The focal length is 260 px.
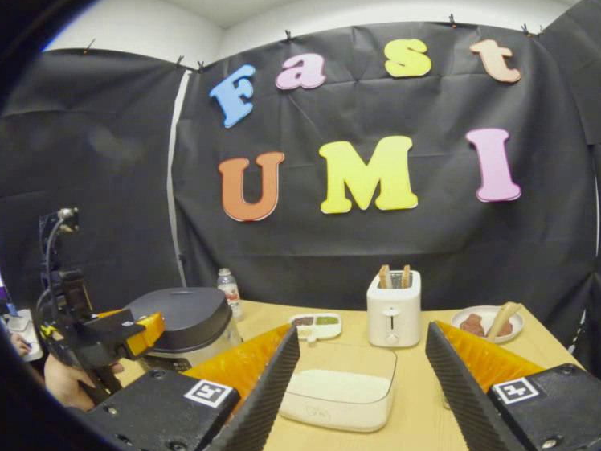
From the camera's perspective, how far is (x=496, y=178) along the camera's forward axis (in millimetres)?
685

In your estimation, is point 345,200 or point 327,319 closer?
point 327,319

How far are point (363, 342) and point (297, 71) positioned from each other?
3.998ft

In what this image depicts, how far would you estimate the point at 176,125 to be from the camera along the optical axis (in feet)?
3.730

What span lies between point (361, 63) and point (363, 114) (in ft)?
1.023

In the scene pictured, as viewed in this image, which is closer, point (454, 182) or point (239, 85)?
point (454, 182)

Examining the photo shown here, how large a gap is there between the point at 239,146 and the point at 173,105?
545mm

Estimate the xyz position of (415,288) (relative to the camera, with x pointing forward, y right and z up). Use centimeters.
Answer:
(55.1, 26.7, -17.1)

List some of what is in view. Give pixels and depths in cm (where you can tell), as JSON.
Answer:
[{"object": "spoon", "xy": [501, 318], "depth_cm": 30.3}, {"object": "white toaster", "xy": [392, 309], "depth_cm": 52.5}, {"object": "small divided dish", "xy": [315, 325], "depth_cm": 70.8}, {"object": "cooker", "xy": [185, 322], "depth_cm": 39.7}, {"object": "wooden table", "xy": [402, 447]}, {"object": "bottle", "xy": [228, 290]}]

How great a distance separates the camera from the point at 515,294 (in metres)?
0.653

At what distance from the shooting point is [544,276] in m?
0.598

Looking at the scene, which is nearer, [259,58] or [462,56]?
[462,56]

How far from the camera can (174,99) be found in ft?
3.654

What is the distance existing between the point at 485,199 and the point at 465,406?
874 millimetres

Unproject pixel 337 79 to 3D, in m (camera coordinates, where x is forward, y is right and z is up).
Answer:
(0.936, 0.120, 0.709)

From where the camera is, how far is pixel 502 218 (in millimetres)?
681

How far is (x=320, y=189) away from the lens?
948 mm

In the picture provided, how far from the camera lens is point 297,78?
0.988 m
